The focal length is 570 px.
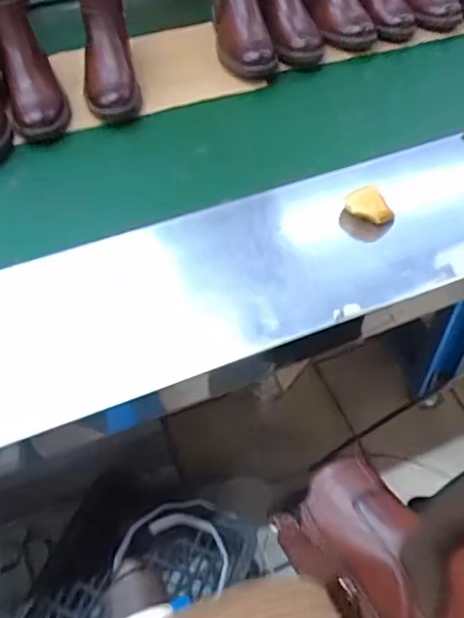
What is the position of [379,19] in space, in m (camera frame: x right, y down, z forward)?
(0.268, -0.528, 0.998)

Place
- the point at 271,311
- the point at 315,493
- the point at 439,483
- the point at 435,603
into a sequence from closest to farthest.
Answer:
the point at 435,603
the point at 315,493
the point at 271,311
the point at 439,483

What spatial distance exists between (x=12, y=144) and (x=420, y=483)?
104.6 centimetres

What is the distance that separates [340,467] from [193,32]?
2.958 feet

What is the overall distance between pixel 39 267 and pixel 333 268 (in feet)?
1.178

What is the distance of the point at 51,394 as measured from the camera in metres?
0.588

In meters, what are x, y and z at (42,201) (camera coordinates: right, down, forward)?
(-0.294, -0.168, 0.887)

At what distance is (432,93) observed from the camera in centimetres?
104.7

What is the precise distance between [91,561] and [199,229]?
65.3 centimetres

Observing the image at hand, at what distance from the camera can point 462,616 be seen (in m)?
0.311

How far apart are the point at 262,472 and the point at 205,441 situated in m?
0.152

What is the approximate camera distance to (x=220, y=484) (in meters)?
1.266

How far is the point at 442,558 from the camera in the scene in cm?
32.3

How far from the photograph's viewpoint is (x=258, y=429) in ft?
4.619

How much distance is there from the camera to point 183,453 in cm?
133.0

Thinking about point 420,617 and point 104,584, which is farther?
point 104,584

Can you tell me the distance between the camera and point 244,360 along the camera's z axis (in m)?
0.611

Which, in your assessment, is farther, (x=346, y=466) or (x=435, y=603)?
(x=346, y=466)

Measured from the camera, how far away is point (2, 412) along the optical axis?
58.0 cm

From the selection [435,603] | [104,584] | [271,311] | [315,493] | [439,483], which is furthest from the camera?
[439,483]

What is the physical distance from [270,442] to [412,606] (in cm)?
99.6

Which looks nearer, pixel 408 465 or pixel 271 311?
pixel 271 311

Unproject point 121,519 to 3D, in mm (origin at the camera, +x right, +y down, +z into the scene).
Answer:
(-205, 390, 1095)
